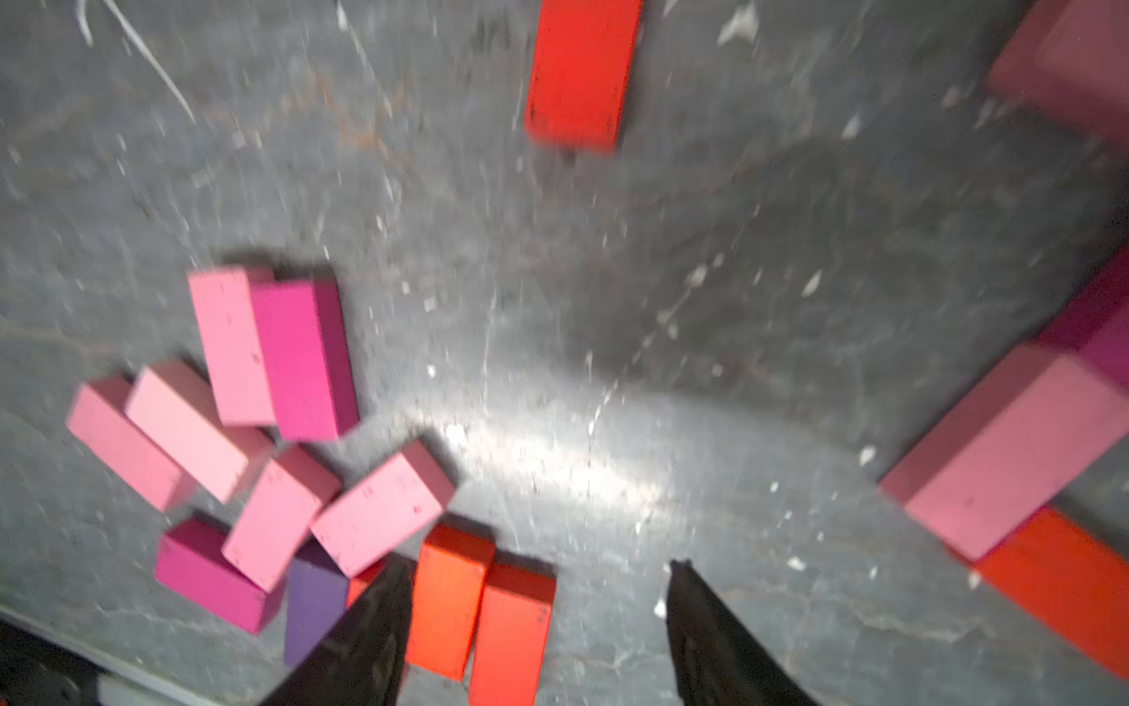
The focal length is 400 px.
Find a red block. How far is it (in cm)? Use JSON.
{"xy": [585, 33], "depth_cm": 12.0}
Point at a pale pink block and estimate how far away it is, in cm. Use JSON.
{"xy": [1009, 425], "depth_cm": 12.2}
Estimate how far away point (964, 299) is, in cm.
12.9
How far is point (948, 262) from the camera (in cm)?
12.7
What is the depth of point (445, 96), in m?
0.144
